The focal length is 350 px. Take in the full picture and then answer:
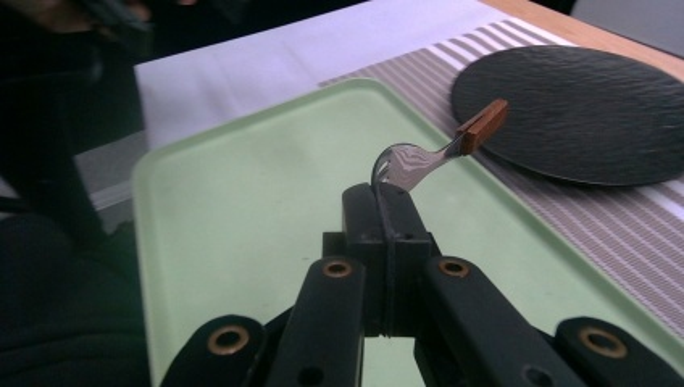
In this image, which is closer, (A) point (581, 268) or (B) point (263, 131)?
(A) point (581, 268)

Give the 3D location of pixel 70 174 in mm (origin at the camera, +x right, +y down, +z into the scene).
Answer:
(-342, -23, 439)

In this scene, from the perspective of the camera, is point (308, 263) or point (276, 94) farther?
point (276, 94)

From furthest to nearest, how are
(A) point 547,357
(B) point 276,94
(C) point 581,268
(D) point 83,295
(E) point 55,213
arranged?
1. (E) point 55,213
2. (B) point 276,94
3. (D) point 83,295
4. (C) point 581,268
5. (A) point 547,357

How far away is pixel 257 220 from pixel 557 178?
0.23 m

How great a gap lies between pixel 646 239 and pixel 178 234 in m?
0.34

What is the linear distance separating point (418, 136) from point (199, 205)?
0.21 m

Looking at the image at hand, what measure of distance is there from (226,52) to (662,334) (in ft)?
1.73

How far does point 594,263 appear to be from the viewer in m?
0.22

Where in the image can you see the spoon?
(420, 162)

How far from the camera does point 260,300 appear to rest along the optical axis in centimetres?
23.8

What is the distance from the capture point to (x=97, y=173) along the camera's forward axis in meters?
1.46

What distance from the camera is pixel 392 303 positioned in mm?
81

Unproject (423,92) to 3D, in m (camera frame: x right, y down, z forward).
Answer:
(0.089, -0.109, 0.381)

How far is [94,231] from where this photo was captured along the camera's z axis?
485 mm

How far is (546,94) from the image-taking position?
0.34 metres

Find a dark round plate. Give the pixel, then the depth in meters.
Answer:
(578,113), 0.320 meters

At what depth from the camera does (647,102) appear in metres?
0.31

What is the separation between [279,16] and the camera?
0.59m
